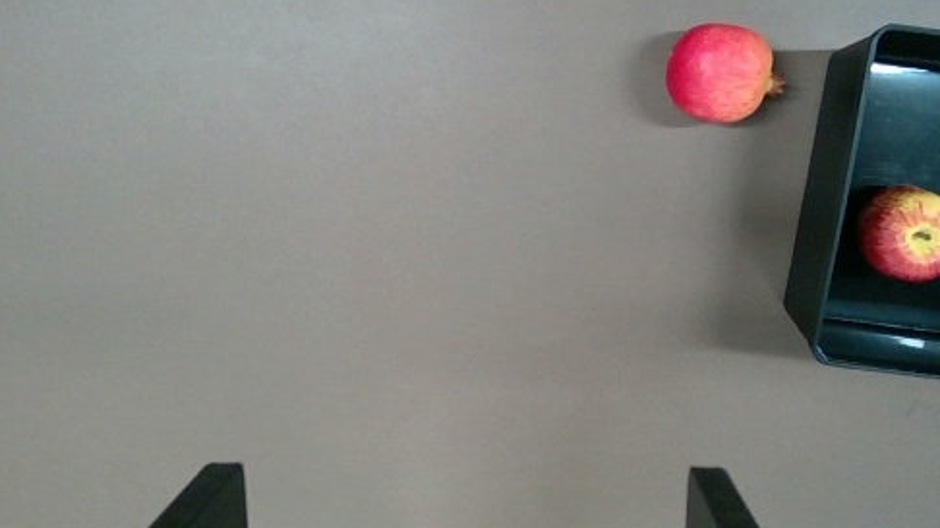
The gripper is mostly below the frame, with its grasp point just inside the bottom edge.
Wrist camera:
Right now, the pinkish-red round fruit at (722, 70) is 18 in from the gripper tips.
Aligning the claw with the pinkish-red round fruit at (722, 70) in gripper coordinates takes 6 in right and 5 in up.
